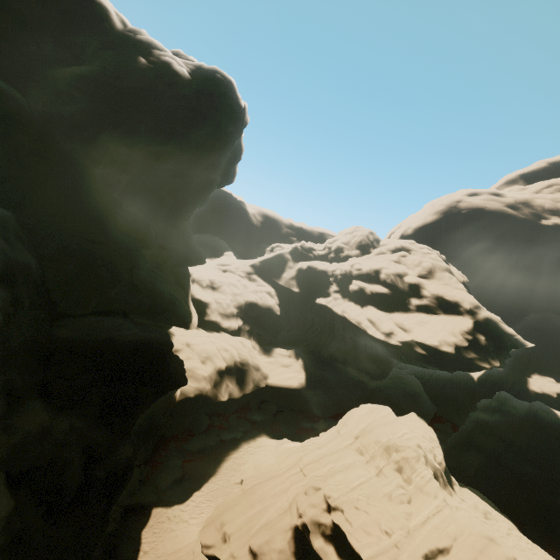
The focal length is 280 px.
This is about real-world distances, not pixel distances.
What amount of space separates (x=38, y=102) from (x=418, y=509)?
31.2 meters

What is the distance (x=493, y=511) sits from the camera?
57.2ft

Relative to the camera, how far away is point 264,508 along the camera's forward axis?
45.8 feet

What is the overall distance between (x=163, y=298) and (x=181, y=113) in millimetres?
14737

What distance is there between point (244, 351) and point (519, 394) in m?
46.2

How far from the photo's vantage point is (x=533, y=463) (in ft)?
84.0

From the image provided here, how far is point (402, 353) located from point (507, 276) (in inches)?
2188

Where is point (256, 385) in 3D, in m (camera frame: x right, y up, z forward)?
(-2.43, -11.06, 29.36)

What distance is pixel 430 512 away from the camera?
13.6m

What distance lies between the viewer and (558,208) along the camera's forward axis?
228ft

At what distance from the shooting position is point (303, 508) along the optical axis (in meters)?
13.1

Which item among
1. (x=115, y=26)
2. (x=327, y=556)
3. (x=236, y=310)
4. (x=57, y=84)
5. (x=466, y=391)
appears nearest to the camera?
(x=327, y=556)

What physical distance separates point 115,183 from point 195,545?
22.8m

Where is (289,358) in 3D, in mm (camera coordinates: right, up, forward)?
(1169, -9964, 35625)

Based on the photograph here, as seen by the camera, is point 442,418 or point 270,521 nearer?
point 270,521

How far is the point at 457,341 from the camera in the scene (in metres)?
26.1

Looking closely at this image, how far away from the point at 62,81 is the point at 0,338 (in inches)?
698

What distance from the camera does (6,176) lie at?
15.8 m

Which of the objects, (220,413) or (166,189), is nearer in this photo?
(166,189)

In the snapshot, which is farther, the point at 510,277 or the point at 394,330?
the point at 510,277

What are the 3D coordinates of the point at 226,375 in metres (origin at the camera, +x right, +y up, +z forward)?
(-5.16, -9.19, 26.86)

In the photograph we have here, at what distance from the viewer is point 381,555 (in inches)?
450

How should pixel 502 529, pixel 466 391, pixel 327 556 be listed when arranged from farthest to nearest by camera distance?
pixel 466 391 → pixel 502 529 → pixel 327 556
